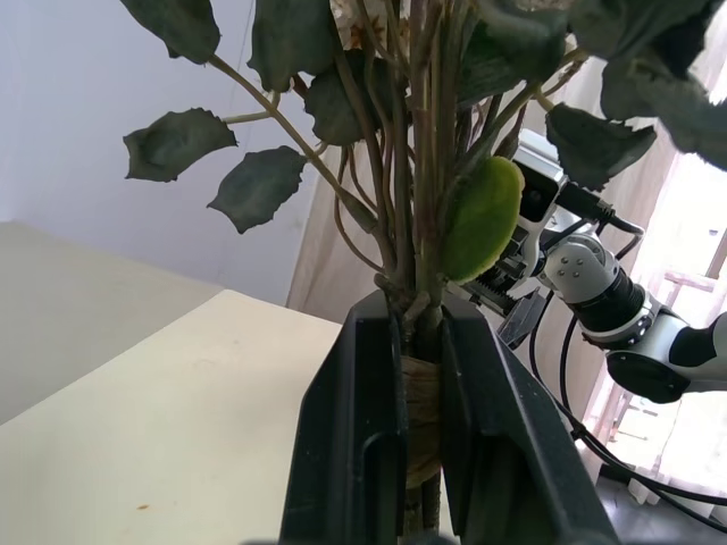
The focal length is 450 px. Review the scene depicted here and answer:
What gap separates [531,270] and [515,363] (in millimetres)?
258

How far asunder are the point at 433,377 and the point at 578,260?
0.281 meters

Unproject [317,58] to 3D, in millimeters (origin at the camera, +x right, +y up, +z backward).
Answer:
(-9, 44, -91)

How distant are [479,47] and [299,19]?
0.037 meters

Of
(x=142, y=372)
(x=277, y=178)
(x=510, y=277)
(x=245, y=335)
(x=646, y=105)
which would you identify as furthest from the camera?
(x=245, y=335)

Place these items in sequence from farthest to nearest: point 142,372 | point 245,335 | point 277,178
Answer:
1. point 245,335
2. point 142,372
3. point 277,178

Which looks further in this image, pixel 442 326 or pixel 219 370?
pixel 219 370

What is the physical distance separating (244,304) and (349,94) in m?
0.656

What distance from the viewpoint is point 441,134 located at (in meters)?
0.080

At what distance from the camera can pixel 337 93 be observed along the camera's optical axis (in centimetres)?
9.1

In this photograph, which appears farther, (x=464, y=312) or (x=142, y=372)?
(x=142, y=372)

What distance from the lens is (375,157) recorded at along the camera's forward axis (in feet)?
0.289

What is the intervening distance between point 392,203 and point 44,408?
430 mm

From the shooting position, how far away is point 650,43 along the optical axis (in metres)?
0.076

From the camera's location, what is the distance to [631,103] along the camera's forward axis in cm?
8.4

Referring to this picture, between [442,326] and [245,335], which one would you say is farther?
[245,335]

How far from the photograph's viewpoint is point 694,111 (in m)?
0.078

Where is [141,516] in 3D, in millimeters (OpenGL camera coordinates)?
(-155, -169, -309)

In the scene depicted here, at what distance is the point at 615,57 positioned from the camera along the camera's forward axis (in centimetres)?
7.9

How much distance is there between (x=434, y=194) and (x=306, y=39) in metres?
0.041

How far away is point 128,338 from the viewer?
1.733 feet

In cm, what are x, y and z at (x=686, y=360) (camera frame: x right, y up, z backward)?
(23.1, -6.2, -31.7)

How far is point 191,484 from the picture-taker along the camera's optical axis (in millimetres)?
347
